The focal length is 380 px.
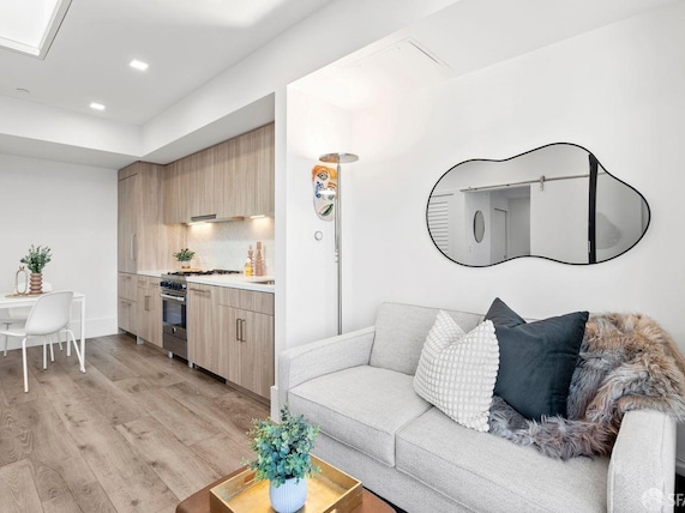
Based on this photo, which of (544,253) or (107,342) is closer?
(544,253)

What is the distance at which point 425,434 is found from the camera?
60.3 inches

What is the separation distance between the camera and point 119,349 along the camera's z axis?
4.68 m

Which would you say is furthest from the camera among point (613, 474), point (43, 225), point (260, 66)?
point (43, 225)

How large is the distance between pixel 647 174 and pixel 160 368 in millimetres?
4209

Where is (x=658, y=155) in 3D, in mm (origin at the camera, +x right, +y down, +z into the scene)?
(1478, -475, 1761)

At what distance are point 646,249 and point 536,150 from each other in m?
0.75

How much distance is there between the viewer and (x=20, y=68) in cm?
332

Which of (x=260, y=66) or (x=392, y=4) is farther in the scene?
(x=260, y=66)

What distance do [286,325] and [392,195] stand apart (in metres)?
1.22

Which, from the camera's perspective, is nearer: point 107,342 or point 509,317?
point 509,317

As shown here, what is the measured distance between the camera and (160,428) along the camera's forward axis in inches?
103

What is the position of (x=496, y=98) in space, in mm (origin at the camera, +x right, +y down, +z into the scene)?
(928, -952, 2298)

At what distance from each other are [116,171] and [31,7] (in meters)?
2.92

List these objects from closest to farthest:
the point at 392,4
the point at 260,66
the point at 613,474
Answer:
the point at 613,474, the point at 392,4, the point at 260,66

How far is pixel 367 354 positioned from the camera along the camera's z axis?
2.48 m

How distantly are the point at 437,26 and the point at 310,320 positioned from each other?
200cm

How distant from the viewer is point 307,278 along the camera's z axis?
282cm

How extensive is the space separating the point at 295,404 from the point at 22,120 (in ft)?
13.7

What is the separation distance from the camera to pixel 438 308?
8.26ft

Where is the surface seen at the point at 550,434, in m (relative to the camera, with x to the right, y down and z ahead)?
(0.77, 0.66, 1.40)

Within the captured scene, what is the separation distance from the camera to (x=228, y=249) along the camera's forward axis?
15.4 ft

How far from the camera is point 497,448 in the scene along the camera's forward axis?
4.60 feet
